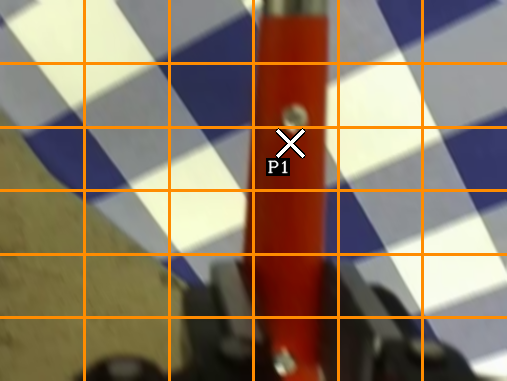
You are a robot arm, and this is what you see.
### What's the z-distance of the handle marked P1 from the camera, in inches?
6.1 inches

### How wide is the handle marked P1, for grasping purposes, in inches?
0.6 inches

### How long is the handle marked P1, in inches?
2.7 inches

